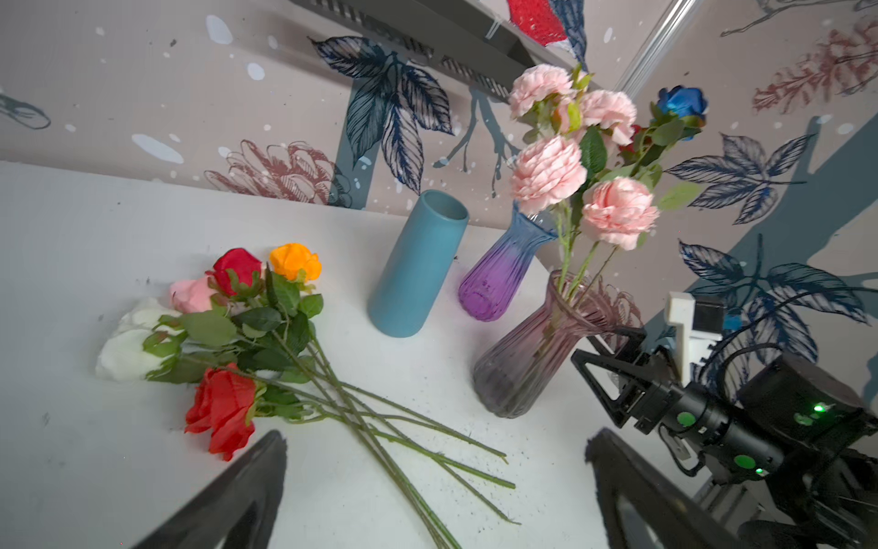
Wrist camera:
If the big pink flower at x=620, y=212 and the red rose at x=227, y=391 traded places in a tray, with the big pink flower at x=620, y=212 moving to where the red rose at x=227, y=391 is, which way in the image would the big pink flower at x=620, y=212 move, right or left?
left
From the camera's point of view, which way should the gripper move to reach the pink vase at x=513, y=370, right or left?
right
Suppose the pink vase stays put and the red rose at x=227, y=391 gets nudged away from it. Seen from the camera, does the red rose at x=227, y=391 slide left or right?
left
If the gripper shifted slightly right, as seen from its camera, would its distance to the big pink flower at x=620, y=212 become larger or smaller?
smaller
